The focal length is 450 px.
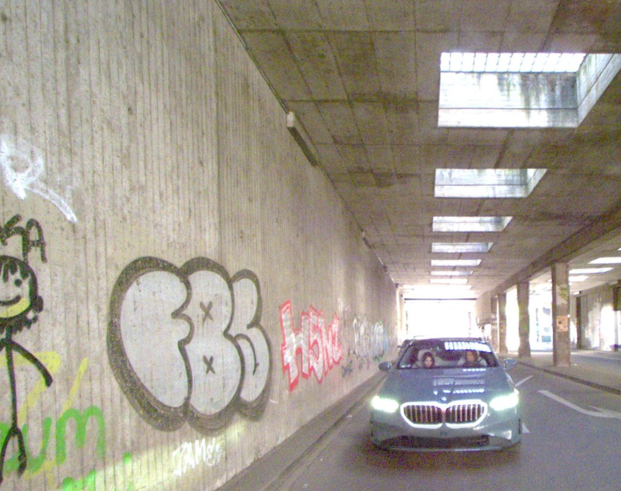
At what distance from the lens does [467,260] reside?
19116mm

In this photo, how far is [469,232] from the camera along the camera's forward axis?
565 inches

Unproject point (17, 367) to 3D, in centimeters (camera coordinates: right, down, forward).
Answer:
(-147, 67, 276)

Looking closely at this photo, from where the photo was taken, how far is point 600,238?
449 inches

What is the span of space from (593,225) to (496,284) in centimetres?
1722

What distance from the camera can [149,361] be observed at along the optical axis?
376cm

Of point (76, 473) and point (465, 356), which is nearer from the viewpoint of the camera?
point (76, 473)

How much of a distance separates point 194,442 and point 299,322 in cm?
353

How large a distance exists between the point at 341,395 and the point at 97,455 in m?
7.83

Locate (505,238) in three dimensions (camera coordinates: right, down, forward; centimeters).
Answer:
(659, -38, 1450)

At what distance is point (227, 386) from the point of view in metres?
4.91

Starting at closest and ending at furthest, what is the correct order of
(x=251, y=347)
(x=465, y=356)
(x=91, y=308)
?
(x=91, y=308) → (x=251, y=347) → (x=465, y=356)

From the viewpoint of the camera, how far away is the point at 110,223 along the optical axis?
361cm

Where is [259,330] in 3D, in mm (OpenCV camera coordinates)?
(-589, 1079, 5916)

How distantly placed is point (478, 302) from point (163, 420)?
136 feet

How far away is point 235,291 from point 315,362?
11.5 ft

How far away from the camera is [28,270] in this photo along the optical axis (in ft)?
9.52

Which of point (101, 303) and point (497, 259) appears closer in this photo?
point (101, 303)

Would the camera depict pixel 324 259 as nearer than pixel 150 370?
No

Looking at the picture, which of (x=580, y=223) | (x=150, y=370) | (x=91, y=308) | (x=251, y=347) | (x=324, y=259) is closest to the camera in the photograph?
(x=91, y=308)

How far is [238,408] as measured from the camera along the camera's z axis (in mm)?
5117

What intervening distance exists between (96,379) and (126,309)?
544 mm

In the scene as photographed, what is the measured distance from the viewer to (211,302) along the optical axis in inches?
189
